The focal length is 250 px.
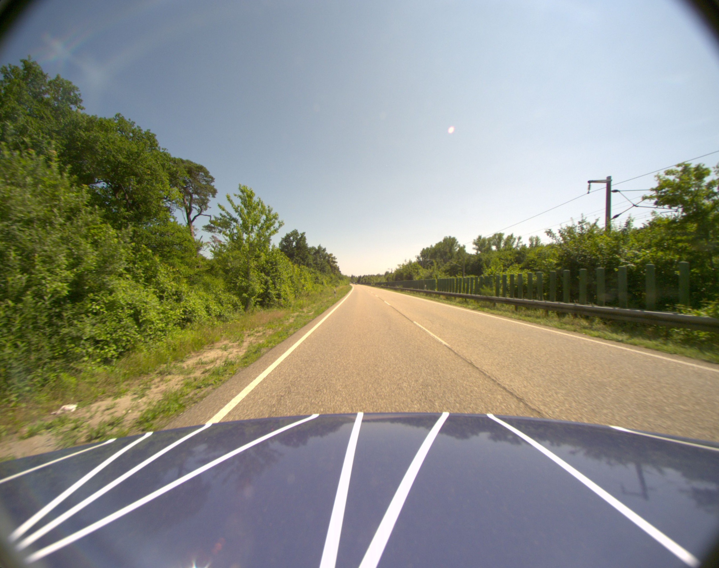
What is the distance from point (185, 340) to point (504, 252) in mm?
86313

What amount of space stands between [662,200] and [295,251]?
62.8 meters

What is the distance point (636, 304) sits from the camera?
889 centimetres

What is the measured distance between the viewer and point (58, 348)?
4261 mm

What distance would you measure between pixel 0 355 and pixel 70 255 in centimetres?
201

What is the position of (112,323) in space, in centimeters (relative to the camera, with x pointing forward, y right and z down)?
(546, -537, 79)

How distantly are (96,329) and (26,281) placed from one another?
131cm

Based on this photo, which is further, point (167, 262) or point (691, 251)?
point (167, 262)

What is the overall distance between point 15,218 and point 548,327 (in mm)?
13344

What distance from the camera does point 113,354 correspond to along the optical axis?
5.11 meters

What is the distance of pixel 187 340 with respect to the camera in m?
7.09

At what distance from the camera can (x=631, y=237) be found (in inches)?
444

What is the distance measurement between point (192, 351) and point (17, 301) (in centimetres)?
309

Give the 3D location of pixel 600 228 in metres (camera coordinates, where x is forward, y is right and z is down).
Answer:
(13.22, 12.52, -3.05)

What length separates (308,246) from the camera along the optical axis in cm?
6715

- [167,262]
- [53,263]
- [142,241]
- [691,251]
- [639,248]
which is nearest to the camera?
[53,263]

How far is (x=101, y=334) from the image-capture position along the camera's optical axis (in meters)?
5.08

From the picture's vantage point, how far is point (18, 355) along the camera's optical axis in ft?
12.7

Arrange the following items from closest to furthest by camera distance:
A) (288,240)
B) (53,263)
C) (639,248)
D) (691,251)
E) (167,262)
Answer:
(53,263) → (691,251) → (639,248) → (167,262) → (288,240)

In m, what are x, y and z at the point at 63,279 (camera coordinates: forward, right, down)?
(4.87, -5.73, -0.14)

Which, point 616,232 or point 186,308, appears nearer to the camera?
point 186,308

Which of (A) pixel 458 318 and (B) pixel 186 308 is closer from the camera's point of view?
(B) pixel 186 308

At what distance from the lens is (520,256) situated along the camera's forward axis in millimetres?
68730
